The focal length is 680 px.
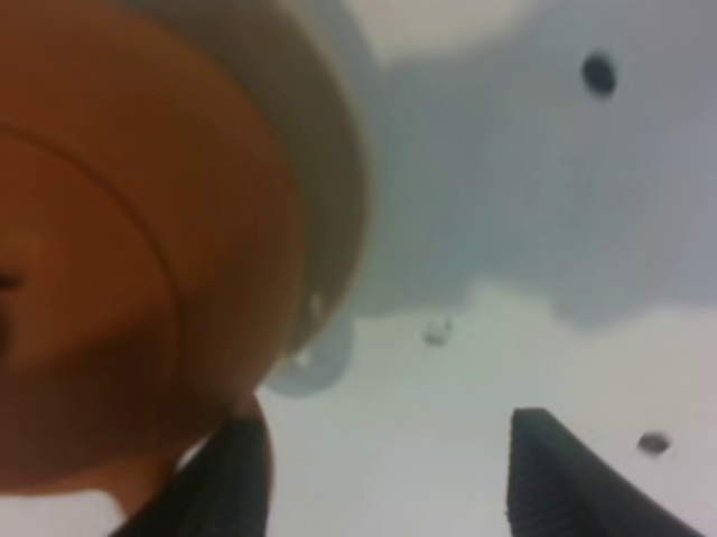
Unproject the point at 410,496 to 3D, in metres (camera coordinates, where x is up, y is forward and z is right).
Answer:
(-0.060, 0.181, 0.013)

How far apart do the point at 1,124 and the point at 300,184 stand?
68 millimetres

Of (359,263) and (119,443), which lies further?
(359,263)

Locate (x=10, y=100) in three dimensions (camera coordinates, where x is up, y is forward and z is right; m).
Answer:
(0.023, 0.094, -0.048)

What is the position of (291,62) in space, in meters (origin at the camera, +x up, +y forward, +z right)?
(0.043, 0.142, -0.014)

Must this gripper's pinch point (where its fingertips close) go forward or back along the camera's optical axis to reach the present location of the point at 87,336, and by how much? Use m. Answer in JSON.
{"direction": "back", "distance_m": 0.021}

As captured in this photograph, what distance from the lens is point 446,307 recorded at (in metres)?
0.161

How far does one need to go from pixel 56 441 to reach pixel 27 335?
0.017 metres

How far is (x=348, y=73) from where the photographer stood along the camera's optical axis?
0.470ft

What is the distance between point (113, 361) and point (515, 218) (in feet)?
0.301

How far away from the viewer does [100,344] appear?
0.327ft

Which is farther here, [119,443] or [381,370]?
[381,370]

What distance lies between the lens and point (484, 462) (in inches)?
6.95

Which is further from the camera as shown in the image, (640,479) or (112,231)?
(640,479)

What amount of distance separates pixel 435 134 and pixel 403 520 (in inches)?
4.07

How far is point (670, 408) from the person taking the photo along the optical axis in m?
0.170

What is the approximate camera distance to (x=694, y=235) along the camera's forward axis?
0.154 meters

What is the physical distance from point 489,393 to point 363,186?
0.061m

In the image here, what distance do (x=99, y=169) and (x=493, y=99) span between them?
83mm

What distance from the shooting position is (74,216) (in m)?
0.096

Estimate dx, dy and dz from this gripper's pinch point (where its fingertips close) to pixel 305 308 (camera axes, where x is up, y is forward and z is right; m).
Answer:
(0.021, 0.041, -0.016)

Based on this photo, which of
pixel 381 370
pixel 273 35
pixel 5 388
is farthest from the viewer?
pixel 381 370

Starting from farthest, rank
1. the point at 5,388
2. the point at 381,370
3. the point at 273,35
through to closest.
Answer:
the point at 381,370
the point at 273,35
the point at 5,388

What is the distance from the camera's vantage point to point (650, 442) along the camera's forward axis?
0.173 metres

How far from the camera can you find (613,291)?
15.9 cm

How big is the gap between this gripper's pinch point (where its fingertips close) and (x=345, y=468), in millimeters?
63

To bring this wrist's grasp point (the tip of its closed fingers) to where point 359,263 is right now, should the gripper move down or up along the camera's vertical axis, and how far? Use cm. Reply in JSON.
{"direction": "up", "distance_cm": 3.1}
